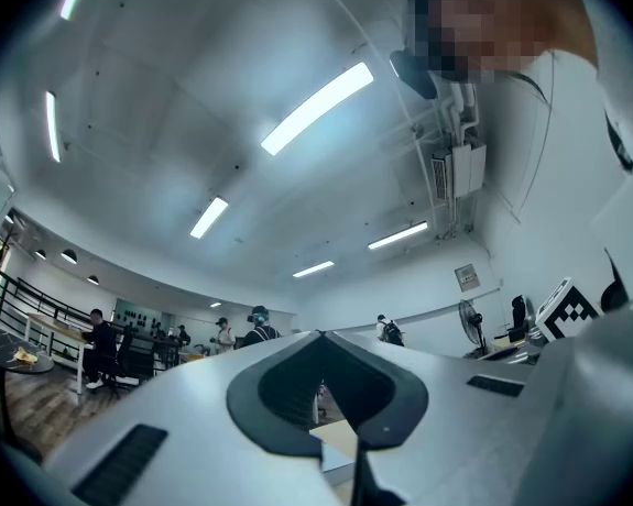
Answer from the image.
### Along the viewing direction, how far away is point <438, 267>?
Relative to the camera, point <438, 267> sits at a depth of 345.9 centimetres.

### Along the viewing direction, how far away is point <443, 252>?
Relative to the camera, point <443, 252> sits at a depth of 349.6 centimetres.

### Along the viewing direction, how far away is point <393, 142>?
Relative to the camera, point <393, 142> sits at a depth of 206.1 centimetres.

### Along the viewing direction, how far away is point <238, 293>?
Relative to the camera, point <238, 293> sits at a depth of 421.3 centimetres.

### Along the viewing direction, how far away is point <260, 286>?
Relative to the camera, point <260, 286> sits at a depth of 482.9 centimetres.

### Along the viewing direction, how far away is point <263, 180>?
Relative to the camera, point <263, 180> sits at a depth of 268.7 centimetres.

